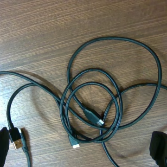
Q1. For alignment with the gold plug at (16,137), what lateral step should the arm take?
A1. Looks like 12.0 cm left.

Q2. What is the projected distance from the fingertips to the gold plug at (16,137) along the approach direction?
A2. Roughly 13.4 cm ahead of the tips.

